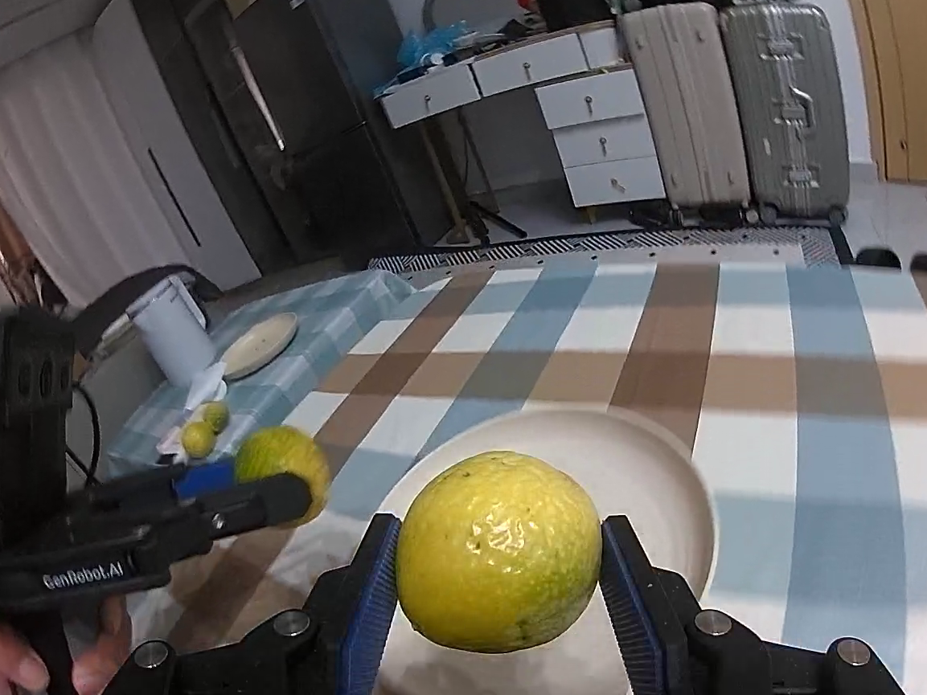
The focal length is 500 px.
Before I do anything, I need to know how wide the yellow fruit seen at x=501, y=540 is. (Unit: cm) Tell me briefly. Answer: Maybe 4.5 centimetres.
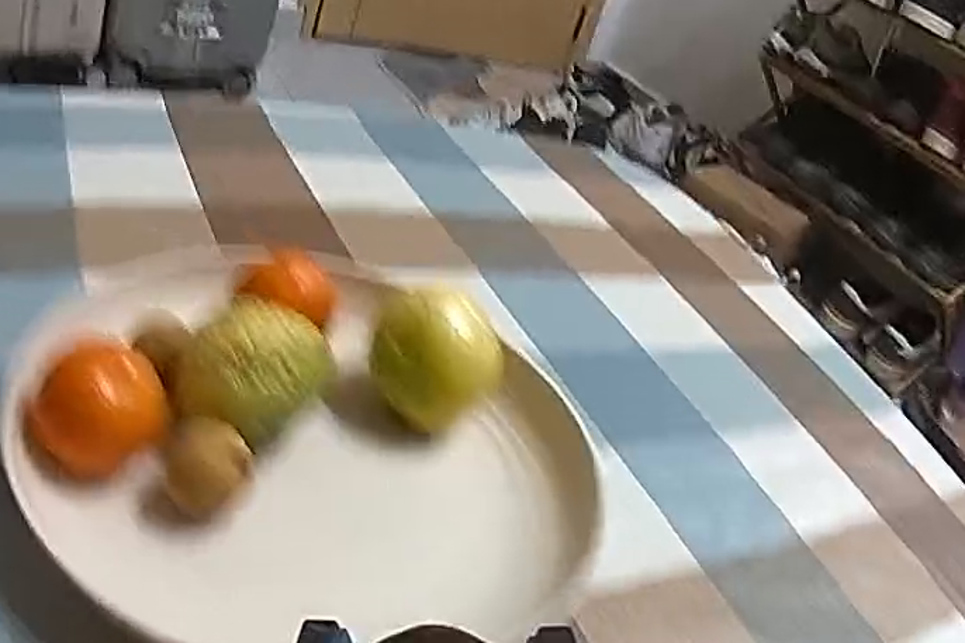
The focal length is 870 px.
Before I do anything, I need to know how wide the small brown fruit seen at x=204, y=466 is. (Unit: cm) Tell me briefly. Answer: Maybe 2.8 centimetres.
